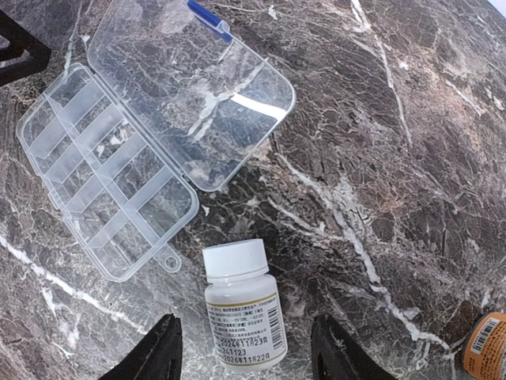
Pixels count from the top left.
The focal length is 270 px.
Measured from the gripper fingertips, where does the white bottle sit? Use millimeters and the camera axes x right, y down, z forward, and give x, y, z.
-1, -9, 12
